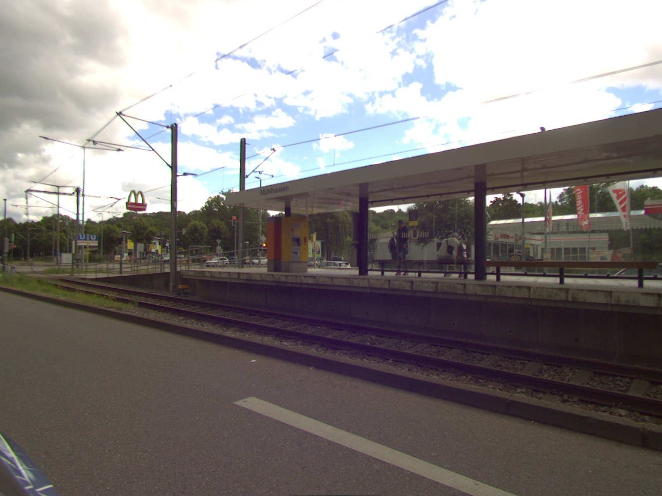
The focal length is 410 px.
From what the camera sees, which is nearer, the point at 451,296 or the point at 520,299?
the point at 520,299

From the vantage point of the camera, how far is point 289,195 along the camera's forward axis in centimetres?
1220

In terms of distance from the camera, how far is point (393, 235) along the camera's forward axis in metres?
12.1

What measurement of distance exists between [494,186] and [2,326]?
39.1 ft

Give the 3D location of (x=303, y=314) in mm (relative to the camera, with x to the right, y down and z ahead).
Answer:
(-791, 1852, 11833)

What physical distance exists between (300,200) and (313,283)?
3437mm

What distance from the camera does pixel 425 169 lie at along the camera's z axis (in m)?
9.01

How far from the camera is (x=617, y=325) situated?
6.71 m

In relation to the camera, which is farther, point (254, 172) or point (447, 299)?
point (254, 172)

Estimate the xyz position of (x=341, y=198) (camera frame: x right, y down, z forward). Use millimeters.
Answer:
(346, -1494, 12790)

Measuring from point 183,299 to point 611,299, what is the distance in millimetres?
14371

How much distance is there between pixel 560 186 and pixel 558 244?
56995 millimetres

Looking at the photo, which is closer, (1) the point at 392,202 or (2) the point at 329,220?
(1) the point at 392,202

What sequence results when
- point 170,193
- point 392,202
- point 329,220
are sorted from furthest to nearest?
1. point 329,220
2. point 170,193
3. point 392,202

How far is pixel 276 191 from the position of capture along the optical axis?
498 inches

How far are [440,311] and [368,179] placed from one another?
3.52 meters

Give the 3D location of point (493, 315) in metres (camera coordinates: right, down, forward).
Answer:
(3.25, 1.31, 8.18)

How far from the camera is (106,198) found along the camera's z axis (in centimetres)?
4168

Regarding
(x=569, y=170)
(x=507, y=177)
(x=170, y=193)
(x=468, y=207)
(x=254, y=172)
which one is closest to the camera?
(x=569, y=170)

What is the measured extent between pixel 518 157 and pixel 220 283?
36.7 ft

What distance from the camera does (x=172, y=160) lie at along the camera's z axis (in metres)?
18.5

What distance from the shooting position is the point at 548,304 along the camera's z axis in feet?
22.7

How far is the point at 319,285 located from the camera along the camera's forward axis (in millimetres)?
10789
